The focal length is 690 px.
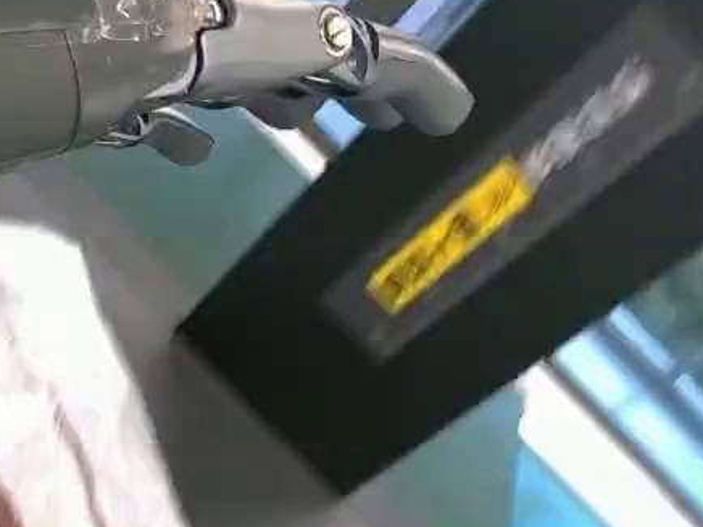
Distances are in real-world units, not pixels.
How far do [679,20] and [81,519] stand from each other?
0.321 meters

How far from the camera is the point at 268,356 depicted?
39.6 centimetres

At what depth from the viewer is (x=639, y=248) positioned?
319 millimetres

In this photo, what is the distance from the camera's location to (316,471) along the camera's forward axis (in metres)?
0.413

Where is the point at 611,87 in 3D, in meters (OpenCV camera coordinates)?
(0.108, -0.074, 0.302)

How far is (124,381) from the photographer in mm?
355

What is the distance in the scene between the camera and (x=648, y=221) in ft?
1.031

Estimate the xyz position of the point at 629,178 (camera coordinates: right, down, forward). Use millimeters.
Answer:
(120, -37, 311)

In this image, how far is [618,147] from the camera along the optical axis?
0.308m

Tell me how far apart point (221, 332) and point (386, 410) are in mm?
105

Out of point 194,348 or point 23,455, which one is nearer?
point 23,455

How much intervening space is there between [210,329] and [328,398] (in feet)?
0.263

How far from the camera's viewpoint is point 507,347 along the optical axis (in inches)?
13.87

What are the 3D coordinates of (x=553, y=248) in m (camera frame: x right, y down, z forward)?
(0.093, -0.006, 0.330)

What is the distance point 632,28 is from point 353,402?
22.8cm

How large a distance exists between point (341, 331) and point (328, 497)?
114mm

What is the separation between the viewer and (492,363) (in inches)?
14.06

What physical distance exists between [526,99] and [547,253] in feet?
0.236

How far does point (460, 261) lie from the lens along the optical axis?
34.5 cm
